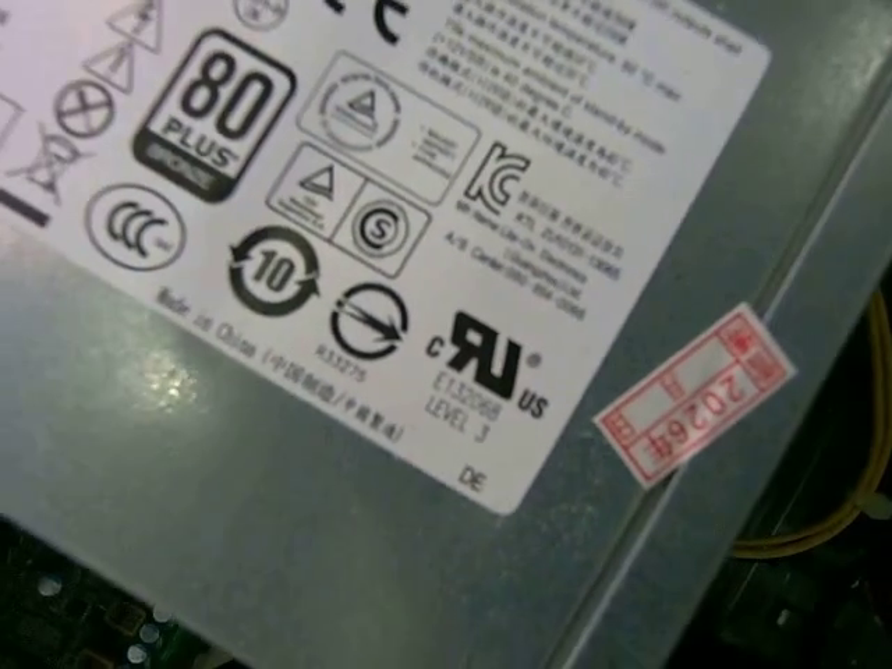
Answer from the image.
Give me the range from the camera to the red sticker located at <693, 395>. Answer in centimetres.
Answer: 4 cm.
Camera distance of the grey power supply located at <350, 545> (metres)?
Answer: The grey power supply located at <350, 545> sits about 0.04 m away.
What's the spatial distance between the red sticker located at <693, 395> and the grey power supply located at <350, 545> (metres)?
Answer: Roughly 0.03 m in a straight line.
